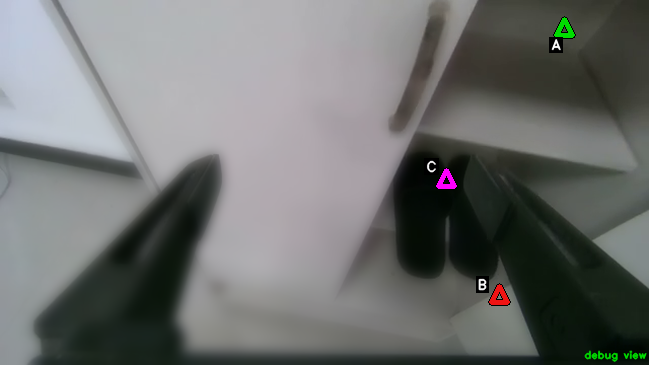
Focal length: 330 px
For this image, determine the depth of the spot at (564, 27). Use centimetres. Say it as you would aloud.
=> thirty-eight centimetres
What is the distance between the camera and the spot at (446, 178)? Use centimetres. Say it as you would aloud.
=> forty-six centimetres
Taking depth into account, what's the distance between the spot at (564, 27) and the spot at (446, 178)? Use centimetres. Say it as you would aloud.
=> twenty-two centimetres
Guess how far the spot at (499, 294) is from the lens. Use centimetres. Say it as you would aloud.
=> forty-seven centimetres
